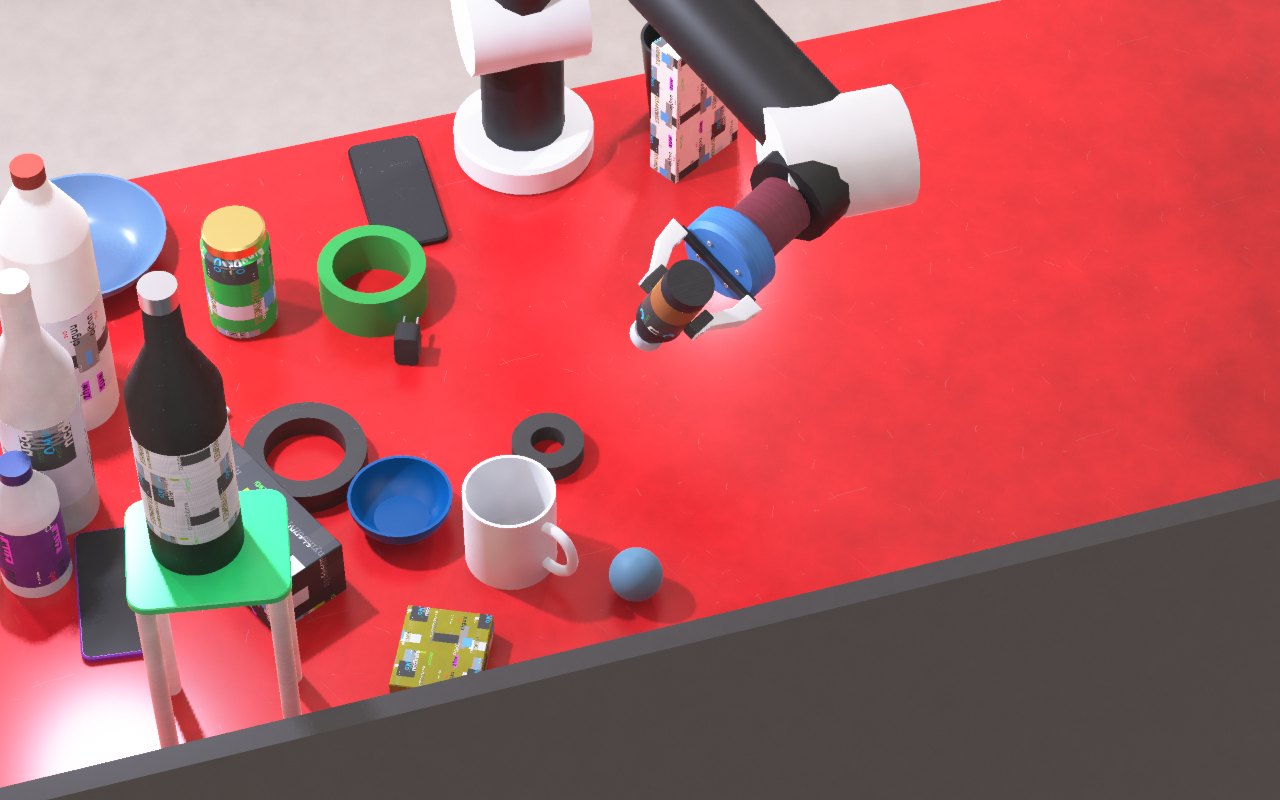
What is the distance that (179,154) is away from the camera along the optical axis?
449.4 cm

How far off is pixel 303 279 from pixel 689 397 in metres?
0.41

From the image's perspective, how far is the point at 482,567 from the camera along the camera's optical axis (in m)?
2.82

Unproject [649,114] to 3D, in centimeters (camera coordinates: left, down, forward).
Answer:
(-1.0, -29.2, 322.8)

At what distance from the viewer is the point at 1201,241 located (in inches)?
123.07

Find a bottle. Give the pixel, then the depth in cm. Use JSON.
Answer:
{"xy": [181, 440], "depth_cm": 240.5}

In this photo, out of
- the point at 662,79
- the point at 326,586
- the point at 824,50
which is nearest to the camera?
the point at 326,586

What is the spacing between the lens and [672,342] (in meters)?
3.03

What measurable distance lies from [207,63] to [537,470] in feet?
6.42

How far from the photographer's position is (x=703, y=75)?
9.128 ft

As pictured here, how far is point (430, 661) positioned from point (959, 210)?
0.77 meters

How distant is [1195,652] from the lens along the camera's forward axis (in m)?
2.58

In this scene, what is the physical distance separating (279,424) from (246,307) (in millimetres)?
133

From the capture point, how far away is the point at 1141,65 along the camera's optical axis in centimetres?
329.1

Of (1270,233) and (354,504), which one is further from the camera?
(1270,233)

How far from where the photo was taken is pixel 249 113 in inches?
179.13

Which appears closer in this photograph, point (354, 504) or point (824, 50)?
point (354, 504)

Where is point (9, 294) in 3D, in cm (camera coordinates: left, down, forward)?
(53.2, -8.9, 265.9)
